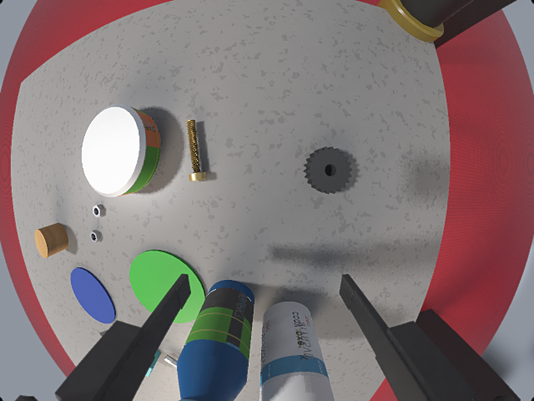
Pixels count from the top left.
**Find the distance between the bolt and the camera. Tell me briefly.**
Around 0.163 m.

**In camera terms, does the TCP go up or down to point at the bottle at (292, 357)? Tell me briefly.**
Down in the wrist-cam view.

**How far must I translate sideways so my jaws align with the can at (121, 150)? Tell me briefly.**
About 0.120 m left.

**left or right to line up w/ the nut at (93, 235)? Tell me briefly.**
Left.

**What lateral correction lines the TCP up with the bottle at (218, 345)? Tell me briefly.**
0.030 m left, more or less.

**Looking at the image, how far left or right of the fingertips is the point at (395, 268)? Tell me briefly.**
Looks like 0.144 m right.

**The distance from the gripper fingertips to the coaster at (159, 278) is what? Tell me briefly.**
About 0.137 m.

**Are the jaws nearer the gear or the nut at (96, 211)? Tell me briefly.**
The closer one is the gear.

